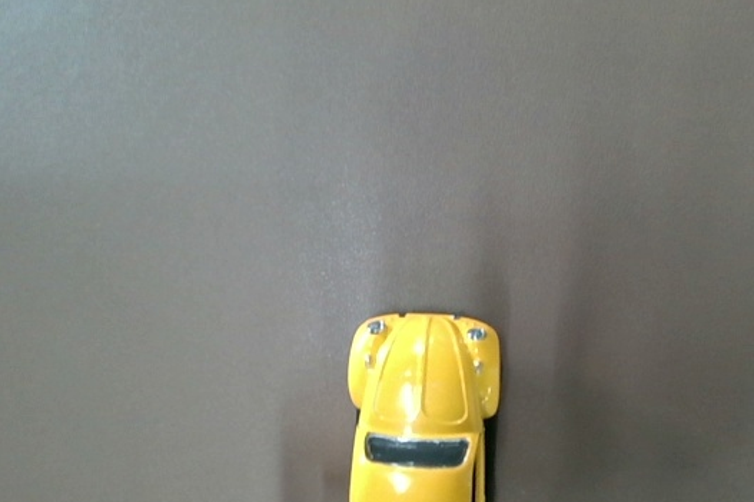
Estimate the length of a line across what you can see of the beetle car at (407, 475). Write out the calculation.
Actual size: about 3.8 cm
Edges: (351, 475), (484, 477)
Size in pixels = sqrt((484 - 351)^2 + (477 - 475)^2) = 133 px
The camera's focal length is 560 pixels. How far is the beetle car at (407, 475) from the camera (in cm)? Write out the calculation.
Depth = focal length * actual size / size in pixels = 560 * 3.8 / 133 = 16.0 cm
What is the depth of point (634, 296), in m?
0.18
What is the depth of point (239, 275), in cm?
18.6
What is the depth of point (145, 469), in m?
0.19
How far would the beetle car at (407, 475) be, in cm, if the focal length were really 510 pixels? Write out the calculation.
Depth = focal length * actual size / size in pixels = 510 * 3.8 / 133 = 14.6 cm
